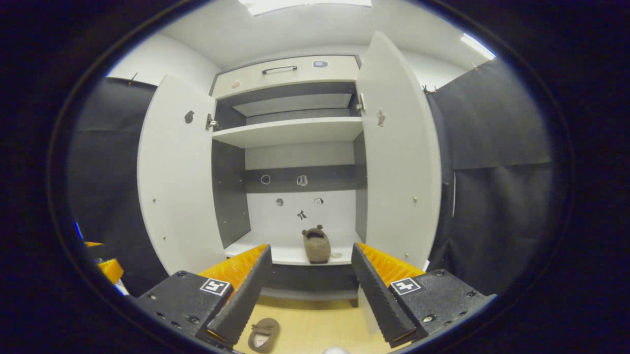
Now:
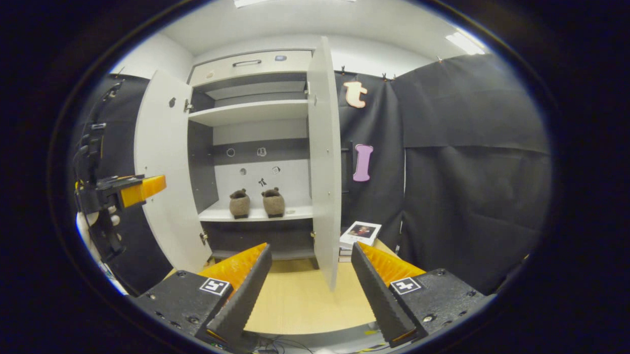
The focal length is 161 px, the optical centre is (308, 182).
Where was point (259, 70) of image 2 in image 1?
[295, 78]
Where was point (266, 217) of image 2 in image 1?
[307, 262]
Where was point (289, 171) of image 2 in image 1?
[334, 204]
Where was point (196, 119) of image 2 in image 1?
[224, 139]
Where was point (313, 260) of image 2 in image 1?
[353, 300]
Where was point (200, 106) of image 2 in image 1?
[228, 124]
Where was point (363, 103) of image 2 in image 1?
hidden
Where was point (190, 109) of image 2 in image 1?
[214, 126]
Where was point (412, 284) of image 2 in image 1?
on the gripper
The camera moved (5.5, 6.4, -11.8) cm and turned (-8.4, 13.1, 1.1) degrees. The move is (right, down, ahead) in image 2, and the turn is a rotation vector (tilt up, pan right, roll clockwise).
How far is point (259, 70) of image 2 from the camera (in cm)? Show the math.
In image 1: (295, 78)
Lens distortion: too large to triangulate
Estimated depth ≈ 44.0 cm
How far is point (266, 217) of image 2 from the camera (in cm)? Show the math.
In image 1: (307, 262)
Lens distortion: too large to triangulate
Estimated depth ≈ 54.5 cm
